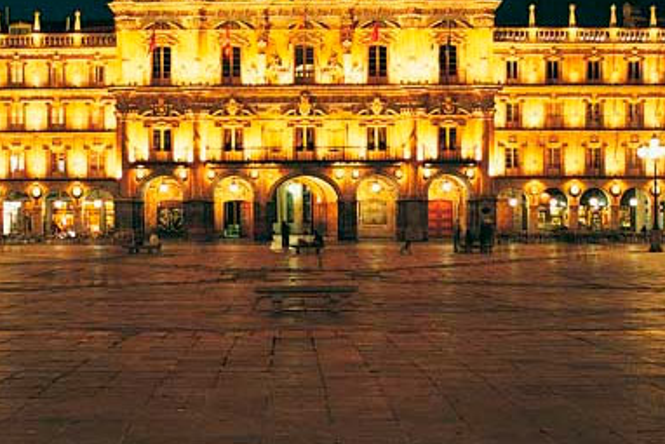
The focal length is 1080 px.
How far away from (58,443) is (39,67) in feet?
226

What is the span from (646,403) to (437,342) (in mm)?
5576

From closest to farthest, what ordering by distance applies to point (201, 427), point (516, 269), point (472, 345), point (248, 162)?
point (201, 427)
point (472, 345)
point (516, 269)
point (248, 162)

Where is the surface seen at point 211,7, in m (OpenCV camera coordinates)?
(-7.78, -13.76, 69.26)

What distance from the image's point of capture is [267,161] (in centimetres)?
6865

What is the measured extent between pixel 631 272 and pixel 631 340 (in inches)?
742

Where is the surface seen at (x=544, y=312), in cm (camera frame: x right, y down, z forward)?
(427, 183, 2197)

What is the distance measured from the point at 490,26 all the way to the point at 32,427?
205 ft

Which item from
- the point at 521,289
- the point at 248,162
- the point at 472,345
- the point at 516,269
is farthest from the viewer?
the point at 248,162

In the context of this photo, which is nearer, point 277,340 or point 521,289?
point 277,340

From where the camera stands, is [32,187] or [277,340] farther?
[32,187]

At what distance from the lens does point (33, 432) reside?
33.3ft

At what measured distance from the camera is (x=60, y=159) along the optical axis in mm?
74770

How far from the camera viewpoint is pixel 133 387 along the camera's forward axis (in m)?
12.6

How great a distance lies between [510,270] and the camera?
36.8 meters

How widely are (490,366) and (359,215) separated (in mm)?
57502

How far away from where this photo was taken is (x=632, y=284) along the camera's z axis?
1172 inches

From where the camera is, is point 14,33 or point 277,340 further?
point 14,33

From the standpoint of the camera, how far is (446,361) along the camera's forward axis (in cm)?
1480

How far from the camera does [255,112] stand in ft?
226

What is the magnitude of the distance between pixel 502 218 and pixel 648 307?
51.2 meters

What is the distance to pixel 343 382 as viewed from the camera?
13.0m

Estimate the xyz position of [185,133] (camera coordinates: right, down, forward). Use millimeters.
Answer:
(-9413, -5682, 69125)
